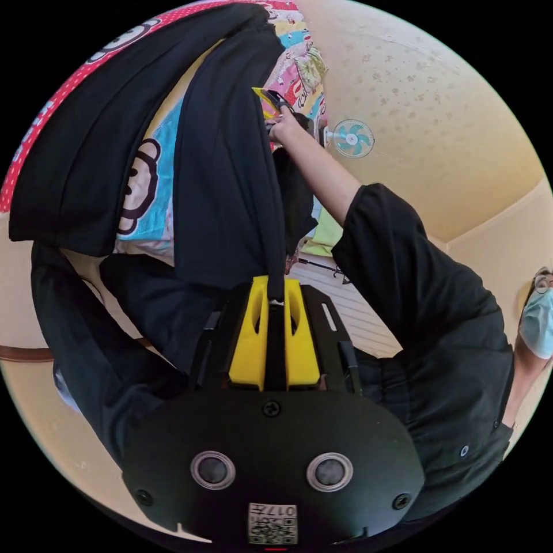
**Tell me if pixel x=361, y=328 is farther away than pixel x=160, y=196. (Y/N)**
Y.

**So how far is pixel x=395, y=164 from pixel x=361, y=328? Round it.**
~2.2m.

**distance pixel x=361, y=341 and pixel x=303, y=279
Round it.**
~1.3m.

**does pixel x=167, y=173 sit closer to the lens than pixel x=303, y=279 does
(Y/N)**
Y.

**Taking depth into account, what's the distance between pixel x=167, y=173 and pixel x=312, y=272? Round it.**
~2.3m.

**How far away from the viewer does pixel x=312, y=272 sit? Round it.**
~2.5m.

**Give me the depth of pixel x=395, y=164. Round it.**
~1.2m.

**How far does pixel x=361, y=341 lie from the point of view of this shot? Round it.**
~2.2m.

